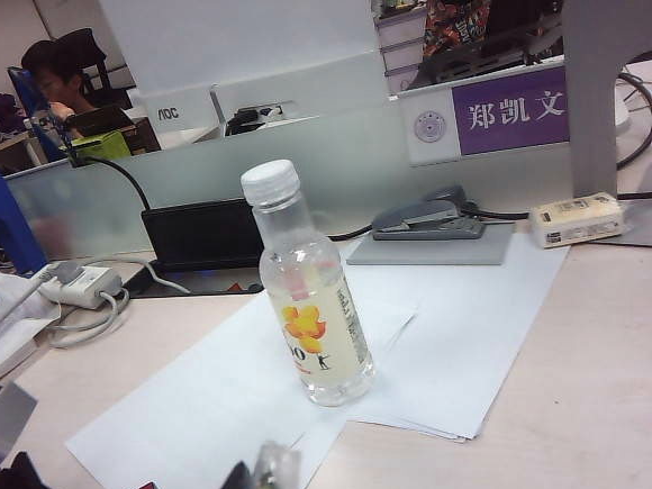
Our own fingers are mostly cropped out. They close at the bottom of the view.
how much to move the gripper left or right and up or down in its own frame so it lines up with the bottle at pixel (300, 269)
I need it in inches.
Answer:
right: 0.2 in / down: 4.5 in
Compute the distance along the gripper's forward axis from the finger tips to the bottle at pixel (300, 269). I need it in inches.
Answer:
10.1 in
